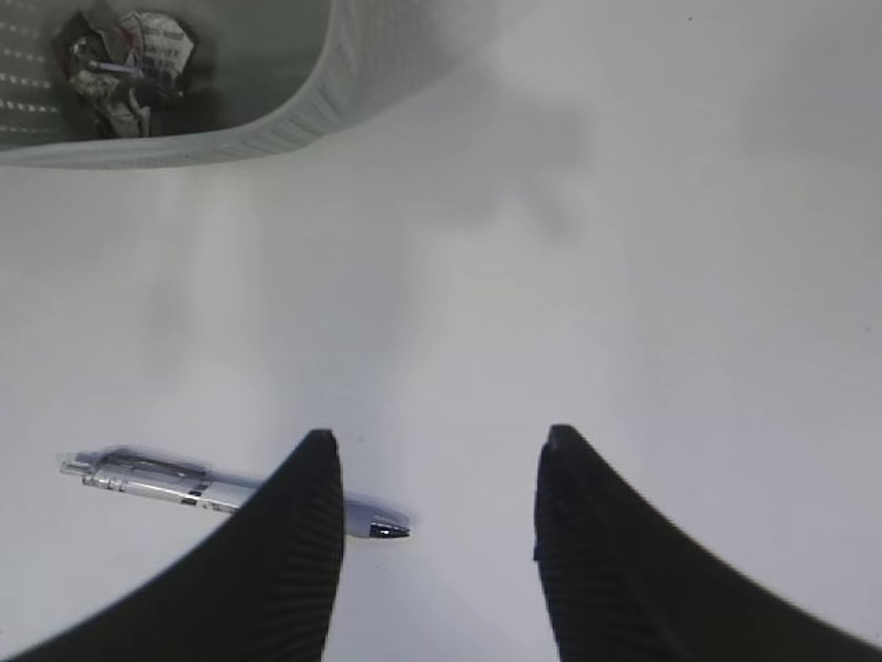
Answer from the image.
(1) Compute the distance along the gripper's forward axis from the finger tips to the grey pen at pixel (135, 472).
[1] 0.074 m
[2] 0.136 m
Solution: [2] 0.136 m
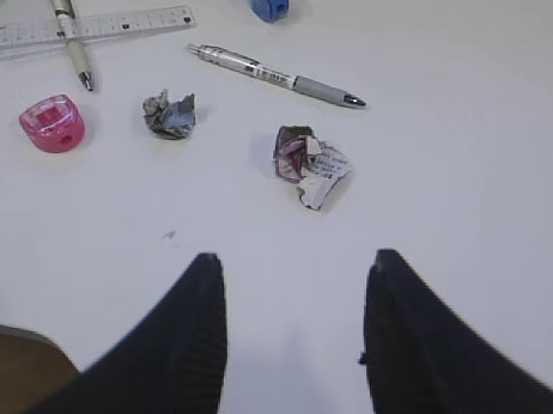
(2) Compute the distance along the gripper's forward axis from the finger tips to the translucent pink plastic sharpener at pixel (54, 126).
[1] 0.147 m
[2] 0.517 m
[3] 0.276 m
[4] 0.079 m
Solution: [3] 0.276 m
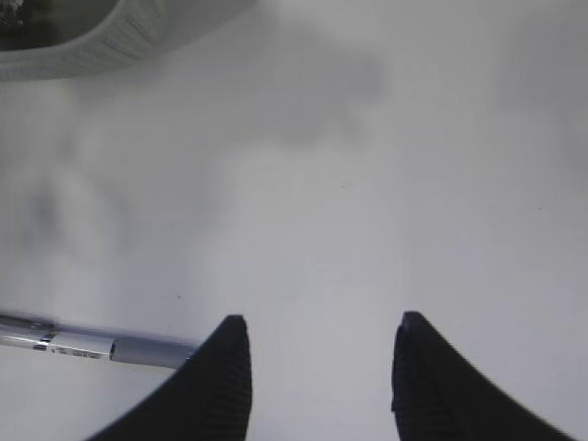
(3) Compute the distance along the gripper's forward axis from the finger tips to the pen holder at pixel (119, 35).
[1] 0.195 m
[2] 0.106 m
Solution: [2] 0.106 m
